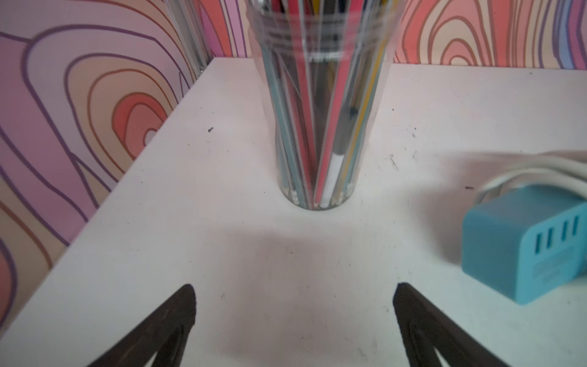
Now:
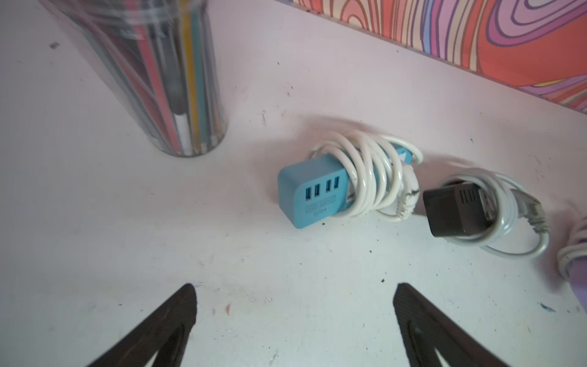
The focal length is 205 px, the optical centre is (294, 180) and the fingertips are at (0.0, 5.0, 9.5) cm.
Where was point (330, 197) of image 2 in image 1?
[566, 251]
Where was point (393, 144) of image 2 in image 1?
out of view
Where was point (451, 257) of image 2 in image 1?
out of view
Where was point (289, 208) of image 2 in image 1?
[505, 269]
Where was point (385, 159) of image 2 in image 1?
out of view
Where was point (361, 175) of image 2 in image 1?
out of view
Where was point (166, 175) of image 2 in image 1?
[303, 231]
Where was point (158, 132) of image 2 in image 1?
[302, 181]
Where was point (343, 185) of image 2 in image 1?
[583, 230]
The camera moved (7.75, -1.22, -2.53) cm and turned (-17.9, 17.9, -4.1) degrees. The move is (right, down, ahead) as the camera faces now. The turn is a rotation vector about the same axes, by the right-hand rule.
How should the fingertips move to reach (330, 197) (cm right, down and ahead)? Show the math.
Same point in image 1: (566, 251)
Lens distortion: small
Without the rotation = (566, 251) rotated by (17.9, -17.9, 4.1) degrees = (428, 186)
Parallax in x = 428 - 330 = 98 px
Pixels from centre = 428 - 294 = 134 px
Depth = (focal length · move right - pixels from centre · move ahead) / parallax = (205 · 7.75 - 134 · (-2.53)) / 98 = (1588.75 - (-339.02)) / 98 = 1927.77 / 98 = 19.7 cm
Right of the camera = (x - centre x) · depth / focal length = (330 - 294) · 19.7 / 205 = 3.5 cm
Down from the camera = (y - centre y) · depth / focal length = (197 - 180) · 19.7 / 205 = 1.6 cm
Offset = (right, down, depth) - fingertips = (3.5, 1.6, 19.7) - (0.0, 5.0, 9.5) = (3.5, -3.4, 10.2) cm
Would closing now pinch that exact spot? no
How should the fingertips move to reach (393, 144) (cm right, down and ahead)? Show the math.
Same point in image 1: out of view, so can't triangulate
Depth by eye ≈ 22.1 cm
Right of the camera ≈ 10.7 cm
Down from the camera ≈ -3.7 cm
Offset = (right, down, depth) - fingertips = (10.7, -3.7, 22.1) - (0.0, 5.0, 9.5) = (10.7, -8.7, 12.6) cm
Would closing now pinch that exact spot? no
